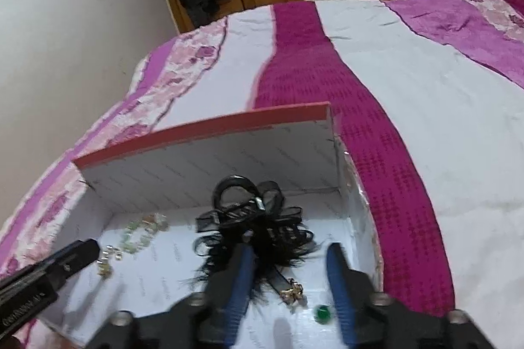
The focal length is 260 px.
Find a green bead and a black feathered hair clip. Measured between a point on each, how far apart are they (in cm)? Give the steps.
Green bead: at (323, 314), depth ≈ 14.0 cm
Black feathered hair clip: at (256, 216), depth ≈ 16.1 cm
Offset across the image ≈ 6.9 cm
Depth offset = 16.1 − 14.0 = 2.1 cm
Total distance = √(offset across the image² + depth offset²) = √(6.9² + 2.1²) = 7.2 cm
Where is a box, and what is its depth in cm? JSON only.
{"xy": [169, 172], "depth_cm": 22.1}
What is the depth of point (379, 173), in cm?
21.7
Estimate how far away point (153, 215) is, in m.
0.25
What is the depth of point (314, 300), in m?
0.15
